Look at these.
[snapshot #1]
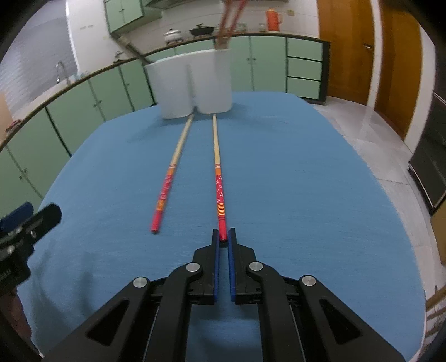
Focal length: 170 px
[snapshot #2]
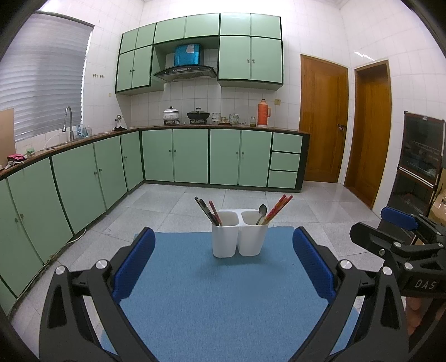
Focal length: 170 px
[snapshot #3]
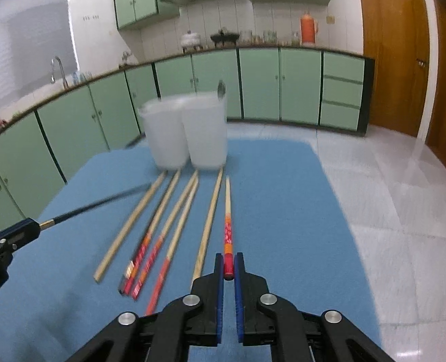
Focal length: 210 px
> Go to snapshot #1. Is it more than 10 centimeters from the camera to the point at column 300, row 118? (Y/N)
Y
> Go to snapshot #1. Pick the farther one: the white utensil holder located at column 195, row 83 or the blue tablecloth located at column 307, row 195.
That would be the white utensil holder.
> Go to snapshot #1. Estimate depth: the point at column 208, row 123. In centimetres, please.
Maybe 27.3 centimeters.
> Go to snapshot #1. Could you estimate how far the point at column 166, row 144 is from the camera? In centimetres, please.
Depth: 24.4 centimeters.
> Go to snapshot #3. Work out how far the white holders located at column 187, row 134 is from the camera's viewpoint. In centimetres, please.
The camera is 34.3 centimeters from the white holders located at column 187, row 134.
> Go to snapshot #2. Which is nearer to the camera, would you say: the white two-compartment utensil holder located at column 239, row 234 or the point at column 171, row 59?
the white two-compartment utensil holder located at column 239, row 234
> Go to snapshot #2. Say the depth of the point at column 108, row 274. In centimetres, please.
I'd say 6.5 centimeters.
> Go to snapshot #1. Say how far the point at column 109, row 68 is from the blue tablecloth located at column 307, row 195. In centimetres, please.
About 194.6 centimeters, straight-line.
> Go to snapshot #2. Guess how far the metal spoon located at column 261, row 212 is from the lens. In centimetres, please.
46.8 centimeters or so.
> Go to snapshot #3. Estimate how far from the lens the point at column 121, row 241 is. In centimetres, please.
25.4 centimeters, roughly.
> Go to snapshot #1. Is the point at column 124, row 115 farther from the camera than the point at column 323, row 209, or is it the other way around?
Looks like the point at column 124, row 115.
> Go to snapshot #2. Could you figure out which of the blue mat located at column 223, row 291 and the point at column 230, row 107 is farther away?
I think the point at column 230, row 107.
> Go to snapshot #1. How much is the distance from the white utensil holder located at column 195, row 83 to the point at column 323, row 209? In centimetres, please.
That's roughly 27.0 centimeters.
